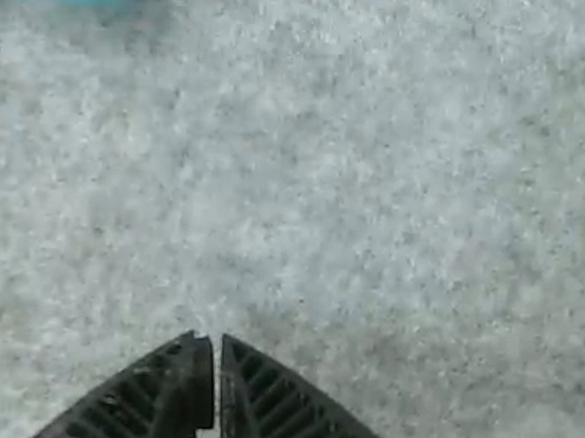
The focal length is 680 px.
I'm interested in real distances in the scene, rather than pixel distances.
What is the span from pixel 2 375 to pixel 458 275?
0.309 feet

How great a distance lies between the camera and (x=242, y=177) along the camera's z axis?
0.141 meters

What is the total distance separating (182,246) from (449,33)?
7.3 centimetres

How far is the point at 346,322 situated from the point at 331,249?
1.5cm

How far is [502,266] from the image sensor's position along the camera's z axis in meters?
0.146

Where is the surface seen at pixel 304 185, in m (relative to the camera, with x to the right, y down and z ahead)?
(0.002, -0.007, 0.143)

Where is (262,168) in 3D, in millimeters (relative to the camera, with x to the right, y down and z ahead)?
(-6, -10, 142)

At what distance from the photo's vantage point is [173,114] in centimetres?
14.1

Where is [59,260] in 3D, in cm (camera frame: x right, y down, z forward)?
(-4.6, 0.8, 13.5)

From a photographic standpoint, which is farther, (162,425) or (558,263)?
(558,263)

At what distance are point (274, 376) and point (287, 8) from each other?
77 millimetres

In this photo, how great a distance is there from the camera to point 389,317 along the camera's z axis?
14.1 centimetres

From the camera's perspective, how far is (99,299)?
0.135 metres

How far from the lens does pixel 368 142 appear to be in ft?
0.478

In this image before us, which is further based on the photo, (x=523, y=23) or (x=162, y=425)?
(x=523, y=23)

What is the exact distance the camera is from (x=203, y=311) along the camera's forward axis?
0.449ft

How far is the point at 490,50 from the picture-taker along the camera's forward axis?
0.499 feet

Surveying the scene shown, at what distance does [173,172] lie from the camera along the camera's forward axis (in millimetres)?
140

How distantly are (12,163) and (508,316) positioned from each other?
0.106 m
